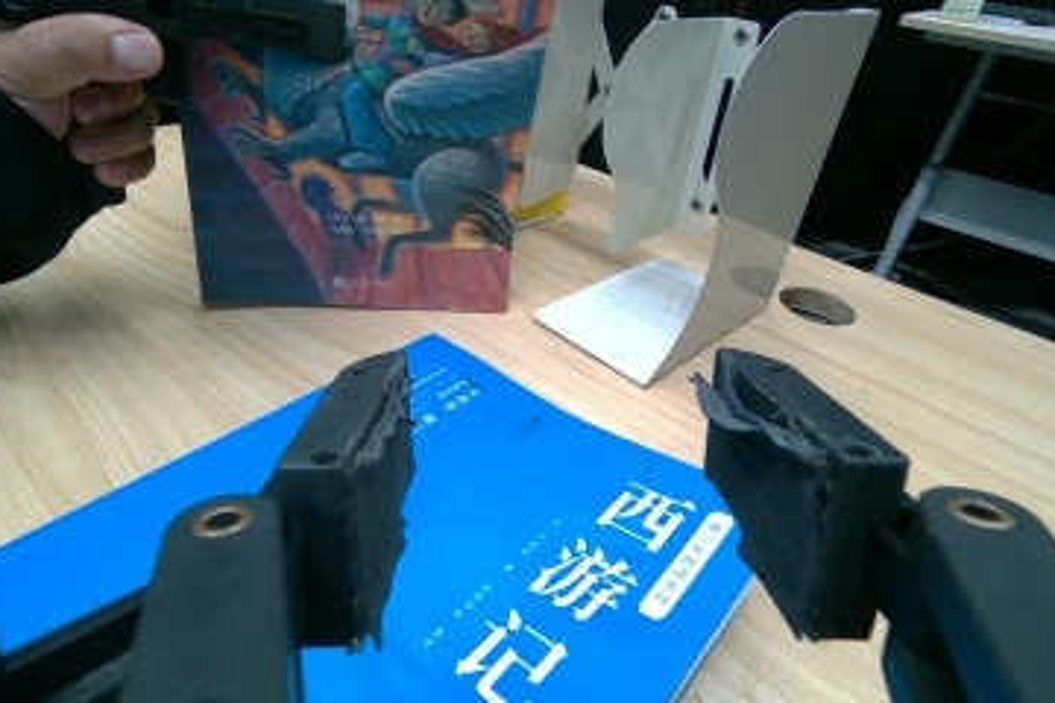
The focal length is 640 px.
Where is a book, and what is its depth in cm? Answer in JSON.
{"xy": [356, 153], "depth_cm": 32.0}
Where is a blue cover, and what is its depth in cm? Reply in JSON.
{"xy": [572, 578], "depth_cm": 18.6}
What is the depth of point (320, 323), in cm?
34.7
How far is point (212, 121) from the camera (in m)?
0.300
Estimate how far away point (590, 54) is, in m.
0.408
